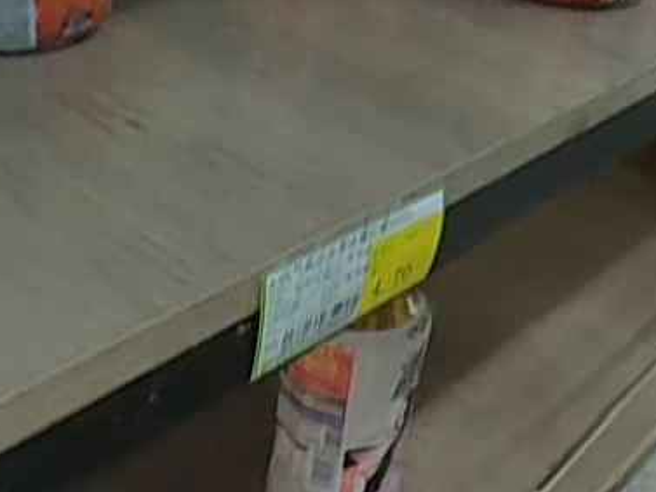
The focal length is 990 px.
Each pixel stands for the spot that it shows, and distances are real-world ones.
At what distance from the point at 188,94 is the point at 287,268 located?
10.3cm

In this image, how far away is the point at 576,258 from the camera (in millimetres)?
920

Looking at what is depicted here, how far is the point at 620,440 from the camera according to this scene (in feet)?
2.453

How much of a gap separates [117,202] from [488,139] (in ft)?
0.438

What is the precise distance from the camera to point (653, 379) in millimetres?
800

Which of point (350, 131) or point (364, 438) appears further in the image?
point (364, 438)

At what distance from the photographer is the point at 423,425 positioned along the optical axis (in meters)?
0.718

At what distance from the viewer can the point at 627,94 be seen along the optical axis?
40.9 cm

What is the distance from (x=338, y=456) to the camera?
571 mm

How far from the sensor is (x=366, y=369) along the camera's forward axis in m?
0.532

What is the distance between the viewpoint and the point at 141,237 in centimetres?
26.8

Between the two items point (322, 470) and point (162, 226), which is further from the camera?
point (322, 470)

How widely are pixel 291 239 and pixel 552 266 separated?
660 millimetres

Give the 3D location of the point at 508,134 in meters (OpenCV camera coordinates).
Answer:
(0.063, -0.039, 0.349)

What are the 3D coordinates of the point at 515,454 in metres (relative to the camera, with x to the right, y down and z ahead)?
(0.130, 0.146, 0.700)

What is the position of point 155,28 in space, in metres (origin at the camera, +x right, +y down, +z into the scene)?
(-0.071, -0.090, 0.404)

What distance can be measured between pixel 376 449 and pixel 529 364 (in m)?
0.255

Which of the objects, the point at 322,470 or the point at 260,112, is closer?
the point at 260,112

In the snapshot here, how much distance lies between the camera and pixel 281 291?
0.274 m

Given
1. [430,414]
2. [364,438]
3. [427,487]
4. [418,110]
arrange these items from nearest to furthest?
[418,110]
[364,438]
[427,487]
[430,414]

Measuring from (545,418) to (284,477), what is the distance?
0.234 metres

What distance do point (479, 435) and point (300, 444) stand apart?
0.594ft

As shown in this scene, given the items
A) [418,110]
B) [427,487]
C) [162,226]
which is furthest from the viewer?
[427,487]
